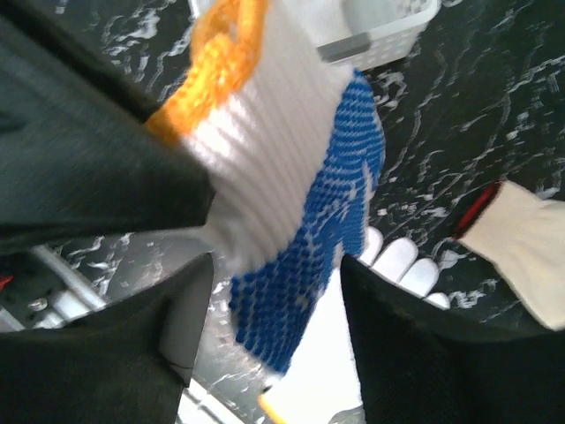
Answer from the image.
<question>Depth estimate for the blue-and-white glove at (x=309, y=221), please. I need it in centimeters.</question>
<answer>9.7cm</answer>
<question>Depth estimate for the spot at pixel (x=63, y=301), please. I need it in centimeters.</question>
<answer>40.2cm</answer>
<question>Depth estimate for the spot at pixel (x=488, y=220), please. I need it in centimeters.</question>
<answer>33.3cm</answer>
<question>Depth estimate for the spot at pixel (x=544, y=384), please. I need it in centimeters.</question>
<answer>3.4cm</answer>
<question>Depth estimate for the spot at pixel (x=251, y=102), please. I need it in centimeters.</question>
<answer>7.1cm</answer>
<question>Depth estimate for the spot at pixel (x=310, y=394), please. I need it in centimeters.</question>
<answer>34.3cm</answer>
